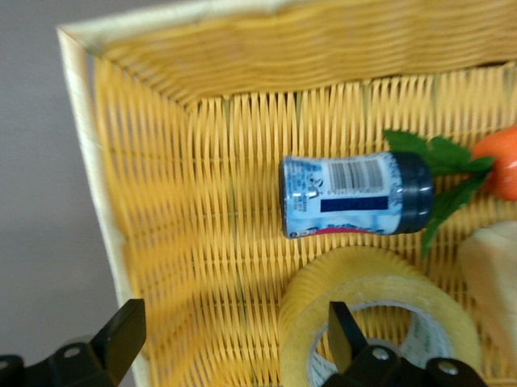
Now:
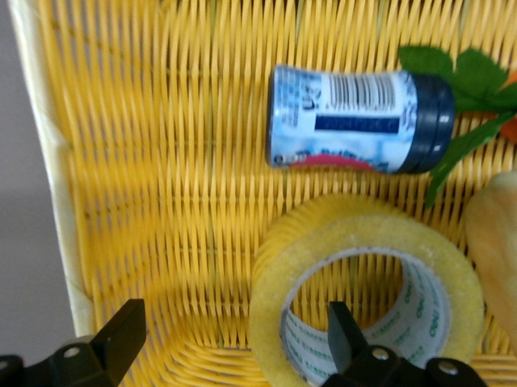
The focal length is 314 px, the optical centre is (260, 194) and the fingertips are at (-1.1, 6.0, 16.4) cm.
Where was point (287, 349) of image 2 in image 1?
out of view
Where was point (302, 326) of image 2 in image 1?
[326, 363]
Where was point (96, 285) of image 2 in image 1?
[152, 346]
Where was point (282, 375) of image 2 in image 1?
out of view
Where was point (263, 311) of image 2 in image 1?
[292, 360]
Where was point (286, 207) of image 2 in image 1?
[302, 262]
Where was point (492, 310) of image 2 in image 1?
[493, 340]
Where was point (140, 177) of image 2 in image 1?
[178, 249]
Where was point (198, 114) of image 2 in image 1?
[221, 192]
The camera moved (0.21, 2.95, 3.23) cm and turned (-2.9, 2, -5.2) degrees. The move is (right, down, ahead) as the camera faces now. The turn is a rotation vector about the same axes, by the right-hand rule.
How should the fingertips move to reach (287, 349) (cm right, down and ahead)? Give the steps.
In image 1: out of view, so can't triangulate
Estimated depth ≈ 15.1 cm
Right of the camera = (x - centre x) * depth / focal length = (287 - 260) * 15.1 / 314 = 1.3 cm
Down from the camera = (y - centre y) * depth / focal length = (349 - 194) * 15.1 / 314 = 7.5 cm
From the fingertips = (right, down, depth) - fingertips = (1.3, 7.5, 15.1) - (-1.1, 6.0, 16.4) = (2.4, 1.5, -1.3) cm
Between the fingers? maybe
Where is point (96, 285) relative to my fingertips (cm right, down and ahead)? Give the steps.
In image 1: (152, 346)
Lens distortion: small
Without the rotation = (152, 346) rotated by (2.9, -2, 5.2) degrees = (130, 318)
Disparity in x = 130 - 96 = 34 px
Pixels from centre = 130 - 260 = -130 px
Depth = (focal length * move right - pixels from centre * move ahead) / disparity = (314 * 0.21 - (-130) * 3.23) / 34 = (65.94 - (-419.9)) / 34 = 485.84 / 34 = 14.3 cm
Right of the camera = (x - centre x) * depth / focal length = (96 - 260) * 14.3 / 314 = -7.5 cm
Down from the camera = (y - centre y) * depth / focal length = (285 - 194) * 14.3 / 314 = 4.1 cm
From the fingertips = (right, down, depth) - fingertips = (-7.5, 4.1, 14.3) - (-1.1, 6.0, 16.4) = (-6.4, -1.9, -2.1) cm
Between the fingers? no
